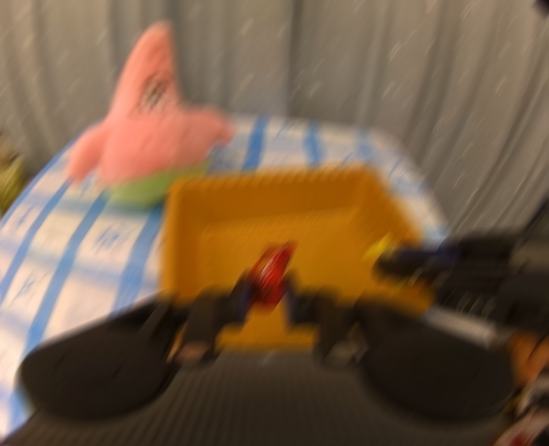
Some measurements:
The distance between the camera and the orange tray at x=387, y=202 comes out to 0.297 m.
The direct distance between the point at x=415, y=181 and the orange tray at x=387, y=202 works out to 0.211 m.
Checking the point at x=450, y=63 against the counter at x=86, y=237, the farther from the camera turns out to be the point at x=450, y=63.
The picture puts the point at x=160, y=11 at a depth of 0.413 m.
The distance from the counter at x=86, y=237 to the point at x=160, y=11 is 0.523 m.
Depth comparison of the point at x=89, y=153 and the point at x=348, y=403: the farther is the point at x=89, y=153.
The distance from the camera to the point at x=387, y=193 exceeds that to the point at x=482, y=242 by 0.154 m.
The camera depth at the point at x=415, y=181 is 0.443 m.
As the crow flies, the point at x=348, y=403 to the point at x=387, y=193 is 0.302 m.
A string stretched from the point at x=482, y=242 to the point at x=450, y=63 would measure 0.643 m.
